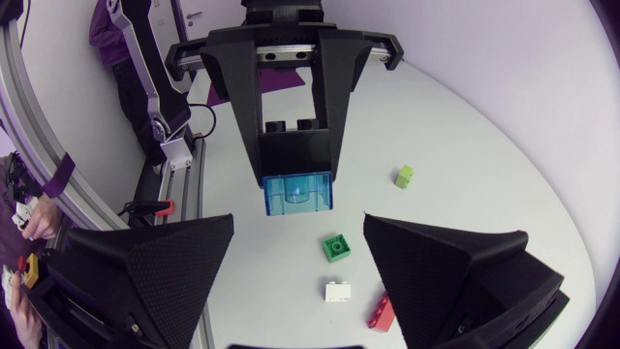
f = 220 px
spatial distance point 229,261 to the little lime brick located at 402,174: 33.0 cm.
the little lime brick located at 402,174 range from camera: 37.0 cm.
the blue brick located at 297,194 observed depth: 10.7 cm.
